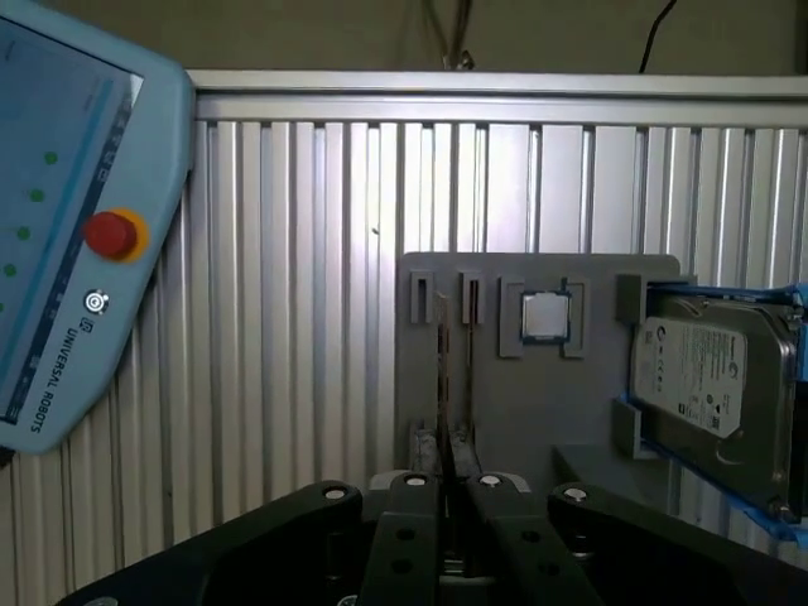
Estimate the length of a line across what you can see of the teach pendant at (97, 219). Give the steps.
Real span ≈ 25.3 cm
Opposite edges: (97, 29), (97, 399)
Apparent span = 399 - 29 = 370 px
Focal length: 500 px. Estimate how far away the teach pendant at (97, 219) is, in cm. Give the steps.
Distance = focal length · real span / apparent span = 500 · 25.3 / 370 = 34.2 cm
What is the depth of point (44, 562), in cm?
39.3
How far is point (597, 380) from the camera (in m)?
0.371
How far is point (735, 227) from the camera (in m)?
0.370
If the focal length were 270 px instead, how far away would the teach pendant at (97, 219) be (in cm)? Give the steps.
Distance = focal length · real span / apparent span = 270 · 25.3 / 370 = 18.5 cm
